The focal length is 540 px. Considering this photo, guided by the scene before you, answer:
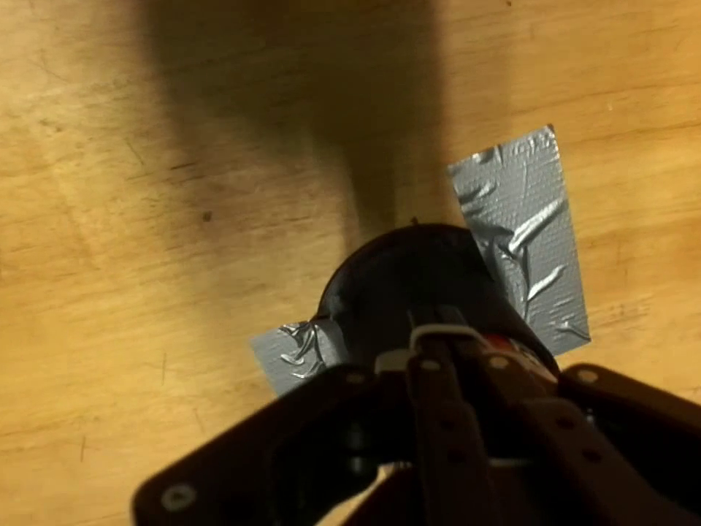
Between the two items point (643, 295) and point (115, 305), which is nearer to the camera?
point (115, 305)

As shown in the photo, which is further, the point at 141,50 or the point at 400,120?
the point at 400,120

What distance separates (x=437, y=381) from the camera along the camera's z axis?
0.110 metres

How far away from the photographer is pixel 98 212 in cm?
22.0

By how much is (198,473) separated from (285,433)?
1.7 centimetres

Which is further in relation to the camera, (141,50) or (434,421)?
(141,50)

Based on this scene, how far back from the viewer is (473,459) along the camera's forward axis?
0.084 meters

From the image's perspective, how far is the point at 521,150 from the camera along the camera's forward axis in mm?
232

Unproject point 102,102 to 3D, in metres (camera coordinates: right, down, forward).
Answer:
(-0.094, -0.061, 0.200)

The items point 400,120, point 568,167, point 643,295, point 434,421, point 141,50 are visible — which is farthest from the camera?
point 643,295

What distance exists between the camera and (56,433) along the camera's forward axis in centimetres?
26.9

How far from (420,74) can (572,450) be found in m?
0.164

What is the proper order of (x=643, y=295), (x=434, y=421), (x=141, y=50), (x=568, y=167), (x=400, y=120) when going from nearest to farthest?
(x=434, y=421) → (x=141, y=50) → (x=400, y=120) → (x=568, y=167) → (x=643, y=295)

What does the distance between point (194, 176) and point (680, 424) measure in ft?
0.603

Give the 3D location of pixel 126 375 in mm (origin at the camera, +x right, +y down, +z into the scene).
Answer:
(-109, 55, 259)

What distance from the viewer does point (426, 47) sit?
0.207 m

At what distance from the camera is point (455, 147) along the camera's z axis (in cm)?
22.8

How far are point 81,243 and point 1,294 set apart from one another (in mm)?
45

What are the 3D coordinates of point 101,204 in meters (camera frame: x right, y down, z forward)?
(-0.103, -0.024, 0.218)

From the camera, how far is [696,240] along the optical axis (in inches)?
10.52

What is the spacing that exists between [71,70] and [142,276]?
3.45 inches

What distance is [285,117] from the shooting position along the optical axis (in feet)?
0.697

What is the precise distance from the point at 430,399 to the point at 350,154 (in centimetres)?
14.1
